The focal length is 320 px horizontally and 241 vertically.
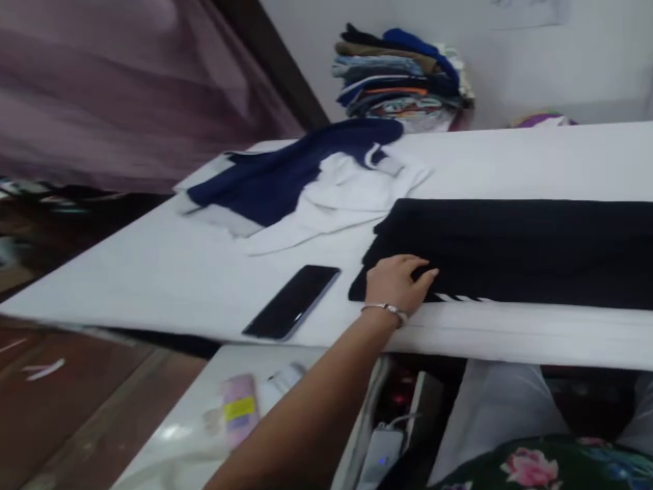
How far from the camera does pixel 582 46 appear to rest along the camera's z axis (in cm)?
88.7

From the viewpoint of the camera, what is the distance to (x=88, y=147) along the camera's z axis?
4.979 feet

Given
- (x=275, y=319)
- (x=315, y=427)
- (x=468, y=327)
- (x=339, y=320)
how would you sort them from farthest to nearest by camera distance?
(x=275, y=319) → (x=339, y=320) → (x=468, y=327) → (x=315, y=427)

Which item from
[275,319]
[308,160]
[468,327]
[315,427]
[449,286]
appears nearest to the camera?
[315,427]

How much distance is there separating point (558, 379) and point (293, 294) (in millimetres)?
846

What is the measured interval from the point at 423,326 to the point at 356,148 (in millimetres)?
580

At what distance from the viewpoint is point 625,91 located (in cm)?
89.5

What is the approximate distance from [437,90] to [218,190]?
81.8 cm

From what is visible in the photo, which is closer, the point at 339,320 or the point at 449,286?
the point at 449,286

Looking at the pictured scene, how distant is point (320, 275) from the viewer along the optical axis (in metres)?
0.610

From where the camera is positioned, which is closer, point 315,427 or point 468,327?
point 315,427

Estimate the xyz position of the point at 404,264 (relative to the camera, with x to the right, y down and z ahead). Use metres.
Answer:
(0.103, 0.038, 0.470)

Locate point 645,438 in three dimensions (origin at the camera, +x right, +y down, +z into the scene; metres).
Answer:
(0.417, 0.372, 0.340)

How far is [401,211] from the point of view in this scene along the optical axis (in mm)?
637

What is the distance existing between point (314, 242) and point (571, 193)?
1.664 ft

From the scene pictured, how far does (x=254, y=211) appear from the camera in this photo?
32.51 inches

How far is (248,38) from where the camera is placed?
186.6cm

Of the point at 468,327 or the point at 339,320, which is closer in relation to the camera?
the point at 468,327

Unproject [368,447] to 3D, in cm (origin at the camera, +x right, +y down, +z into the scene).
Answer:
(7.0, 43.4, 58.1)

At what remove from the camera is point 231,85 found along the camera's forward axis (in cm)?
176.3

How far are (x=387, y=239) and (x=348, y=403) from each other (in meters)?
0.319

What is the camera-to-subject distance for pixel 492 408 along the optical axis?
0.446 m

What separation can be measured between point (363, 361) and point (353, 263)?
0.249 metres
